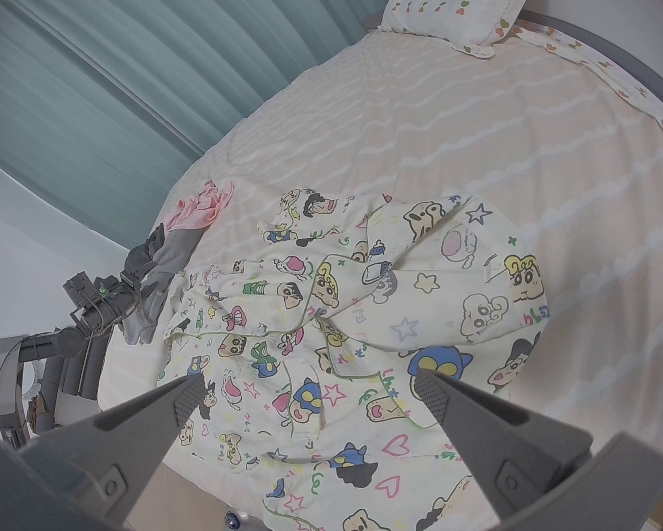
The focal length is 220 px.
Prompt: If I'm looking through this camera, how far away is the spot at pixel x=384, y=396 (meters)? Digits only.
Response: 0.179

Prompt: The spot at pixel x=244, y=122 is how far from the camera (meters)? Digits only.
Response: 0.978

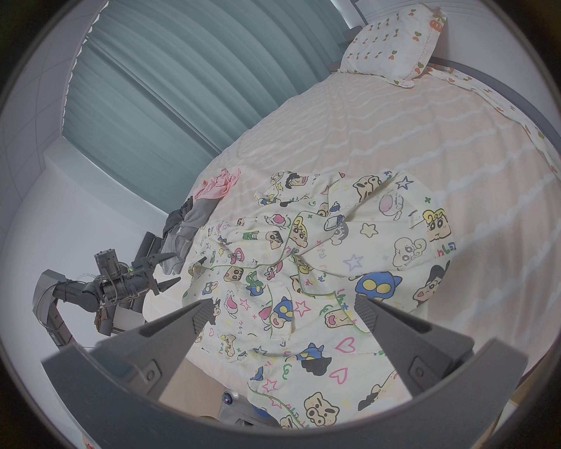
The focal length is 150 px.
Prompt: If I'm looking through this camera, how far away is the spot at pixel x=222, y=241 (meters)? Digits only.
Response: 0.386

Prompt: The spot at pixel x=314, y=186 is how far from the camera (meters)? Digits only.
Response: 0.264

